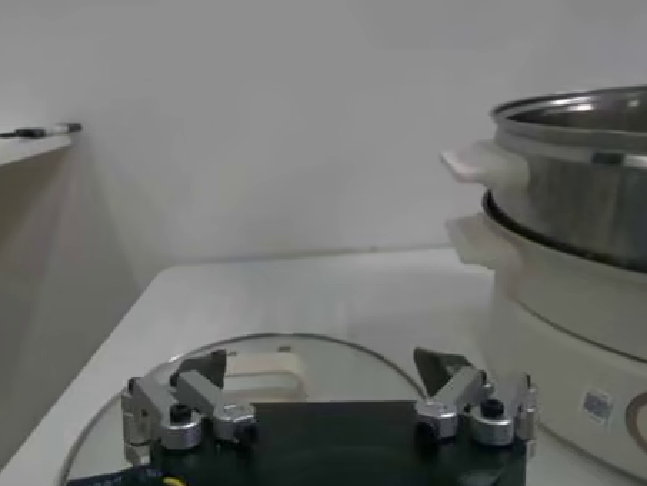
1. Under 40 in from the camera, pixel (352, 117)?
yep
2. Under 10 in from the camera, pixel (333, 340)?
nope
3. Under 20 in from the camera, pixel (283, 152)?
nope
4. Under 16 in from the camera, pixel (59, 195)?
nope
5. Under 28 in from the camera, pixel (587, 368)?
yep
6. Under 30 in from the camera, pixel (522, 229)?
yep
